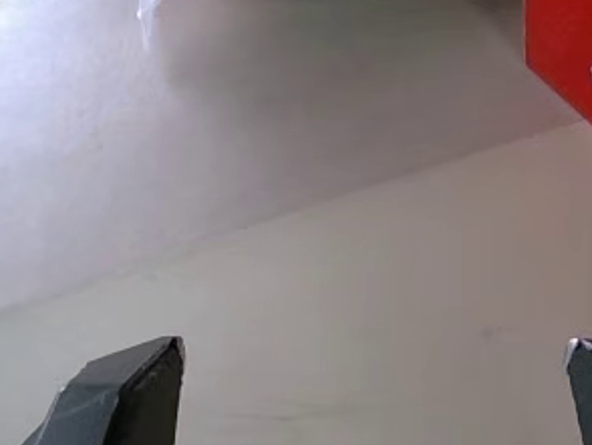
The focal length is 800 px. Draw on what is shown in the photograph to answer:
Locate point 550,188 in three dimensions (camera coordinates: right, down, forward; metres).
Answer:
(0.079, -0.010, 0.249)

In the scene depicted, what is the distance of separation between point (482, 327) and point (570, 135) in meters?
0.09

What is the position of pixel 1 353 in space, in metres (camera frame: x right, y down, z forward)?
(-0.088, 0.039, 0.235)

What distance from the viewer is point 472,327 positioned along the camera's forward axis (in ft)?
0.69

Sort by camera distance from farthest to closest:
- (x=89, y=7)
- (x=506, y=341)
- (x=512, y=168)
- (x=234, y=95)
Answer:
(x=89, y=7), (x=234, y=95), (x=512, y=168), (x=506, y=341)

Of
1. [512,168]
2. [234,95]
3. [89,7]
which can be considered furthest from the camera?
[89,7]

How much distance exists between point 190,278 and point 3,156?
0.12 meters

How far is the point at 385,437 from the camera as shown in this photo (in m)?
0.18

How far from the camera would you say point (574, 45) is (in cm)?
26.7

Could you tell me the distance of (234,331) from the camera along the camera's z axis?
0.735 ft

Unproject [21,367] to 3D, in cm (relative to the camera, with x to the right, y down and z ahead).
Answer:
(-8.0, 4.2, 22.9)

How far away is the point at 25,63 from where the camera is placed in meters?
0.39

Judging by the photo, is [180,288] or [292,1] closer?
[180,288]

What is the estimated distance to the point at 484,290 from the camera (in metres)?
0.22

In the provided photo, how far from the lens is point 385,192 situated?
261 mm

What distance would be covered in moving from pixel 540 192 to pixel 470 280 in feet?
0.15

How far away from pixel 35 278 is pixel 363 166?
0.378 feet

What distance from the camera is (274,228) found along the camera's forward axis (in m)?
0.26

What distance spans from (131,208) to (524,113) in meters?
0.14

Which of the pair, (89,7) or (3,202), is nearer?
(3,202)

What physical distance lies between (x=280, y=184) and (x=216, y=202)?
0.075ft

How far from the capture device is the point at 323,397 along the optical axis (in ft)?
0.65
